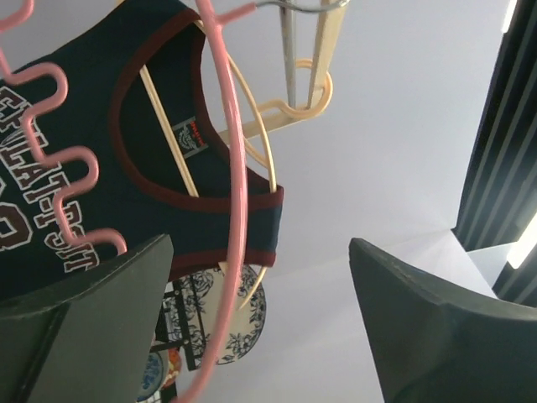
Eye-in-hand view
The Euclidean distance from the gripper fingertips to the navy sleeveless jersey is 28.6 cm.
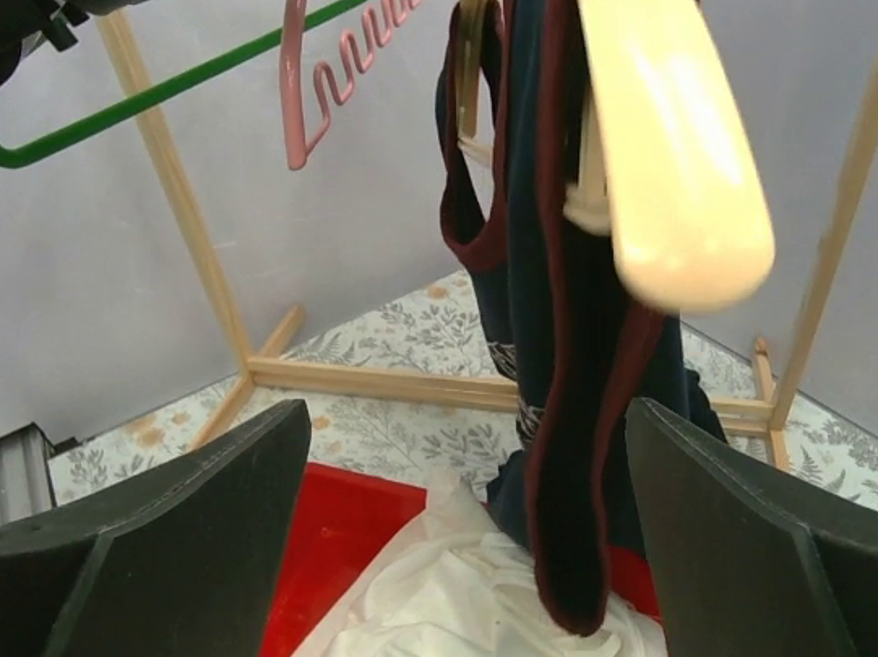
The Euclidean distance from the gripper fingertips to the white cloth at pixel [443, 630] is 30.4 cm.
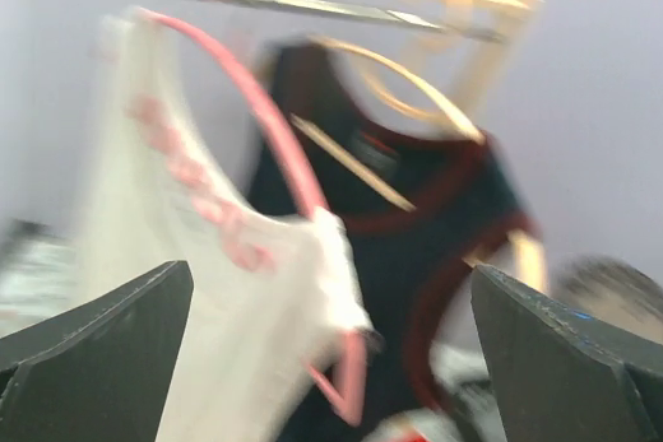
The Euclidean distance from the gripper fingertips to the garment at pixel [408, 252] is 33.1 cm.
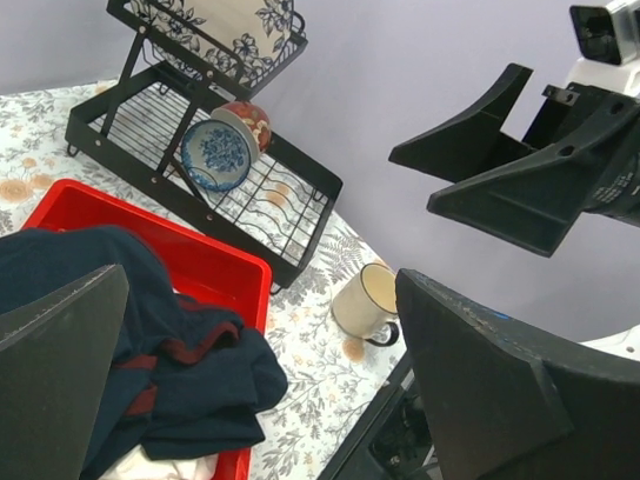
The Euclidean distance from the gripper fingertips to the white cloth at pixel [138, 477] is 33.6 cm.
